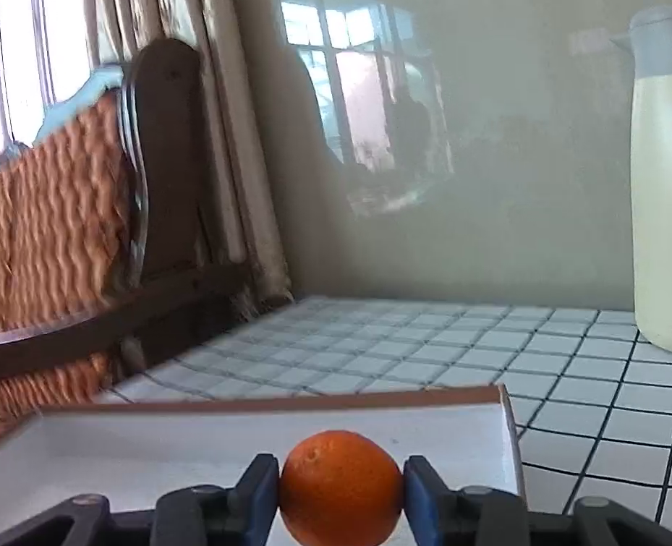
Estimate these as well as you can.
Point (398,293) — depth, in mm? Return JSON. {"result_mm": 684}
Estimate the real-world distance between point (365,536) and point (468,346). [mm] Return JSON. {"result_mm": 367}
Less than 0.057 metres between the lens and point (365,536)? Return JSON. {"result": false}
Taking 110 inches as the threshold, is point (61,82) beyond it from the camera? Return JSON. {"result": false}
